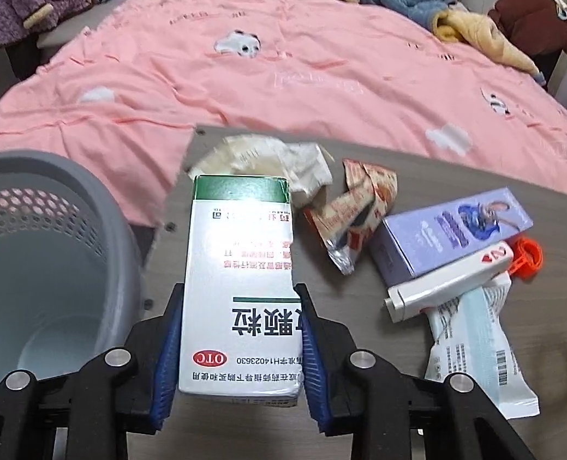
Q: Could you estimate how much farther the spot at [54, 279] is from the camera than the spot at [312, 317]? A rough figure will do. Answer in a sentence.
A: From the camera, the spot at [54, 279] is more distant than the spot at [312, 317] by 210 mm.
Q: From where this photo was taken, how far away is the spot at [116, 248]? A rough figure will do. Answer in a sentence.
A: The distance from the camera to the spot at [116, 248] is 176 mm.
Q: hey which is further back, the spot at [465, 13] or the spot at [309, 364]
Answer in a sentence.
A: Of the spot at [465, 13] and the spot at [309, 364], the camera is farther from the spot at [465, 13].
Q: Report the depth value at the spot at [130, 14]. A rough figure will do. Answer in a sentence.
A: From the viewpoint of this photo, the spot at [130, 14] is 698 mm away.
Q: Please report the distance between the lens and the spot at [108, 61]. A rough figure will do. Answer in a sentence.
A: The distance from the camera to the spot at [108, 61] is 502 mm.
